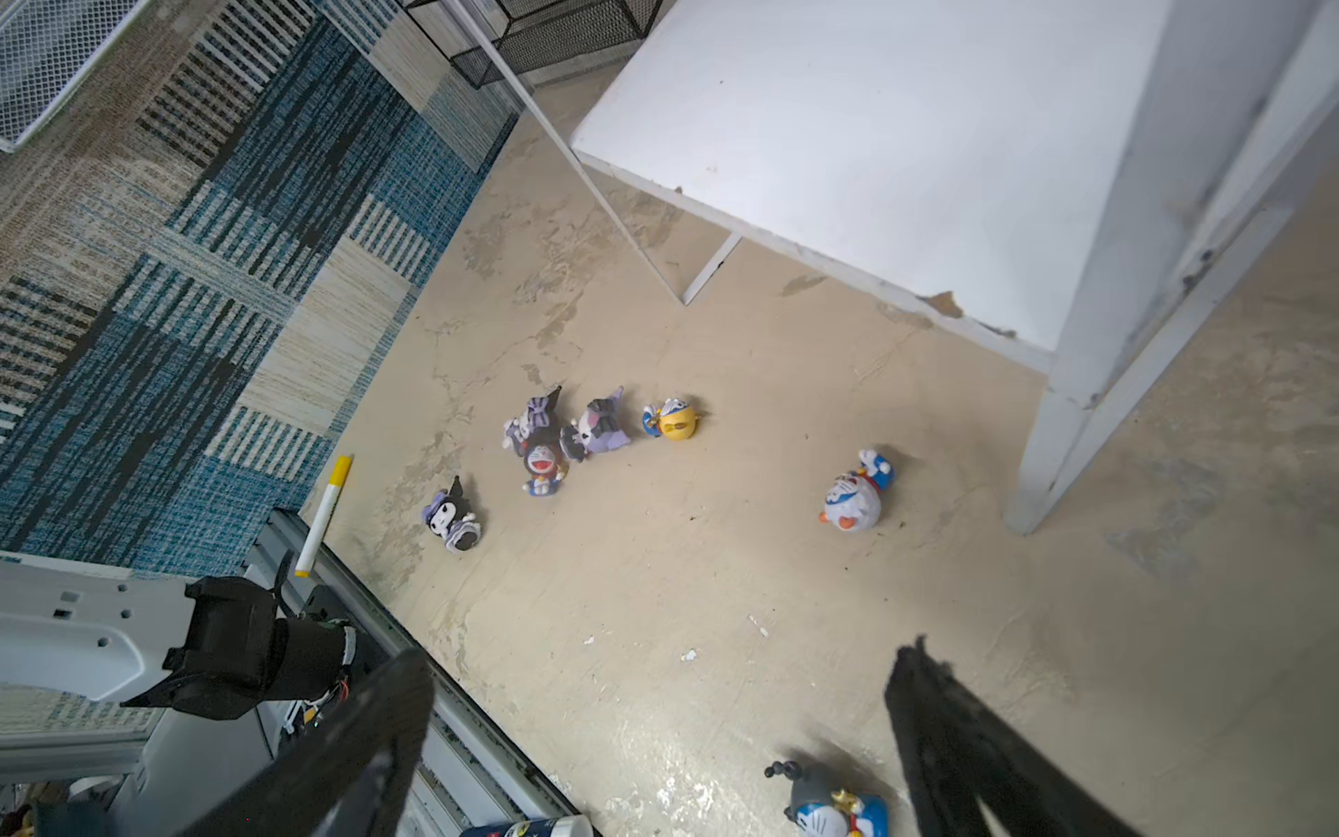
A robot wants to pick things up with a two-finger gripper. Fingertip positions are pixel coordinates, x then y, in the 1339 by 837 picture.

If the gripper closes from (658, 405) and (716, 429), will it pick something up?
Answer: Yes

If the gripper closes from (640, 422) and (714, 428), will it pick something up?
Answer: Yes

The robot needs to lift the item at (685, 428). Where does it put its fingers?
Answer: [[665, 454], [688, 395]]

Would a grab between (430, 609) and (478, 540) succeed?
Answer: No

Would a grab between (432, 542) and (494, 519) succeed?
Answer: Yes

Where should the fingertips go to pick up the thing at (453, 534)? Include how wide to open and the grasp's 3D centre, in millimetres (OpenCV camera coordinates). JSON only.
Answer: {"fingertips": [[441, 545], [480, 500]], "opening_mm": 56, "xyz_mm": [-190, 98, 445]}

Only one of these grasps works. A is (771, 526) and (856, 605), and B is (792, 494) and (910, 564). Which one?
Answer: B

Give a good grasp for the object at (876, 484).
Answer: [[826, 481], [900, 529]]

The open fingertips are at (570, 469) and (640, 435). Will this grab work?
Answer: Yes

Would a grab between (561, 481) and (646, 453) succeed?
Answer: No

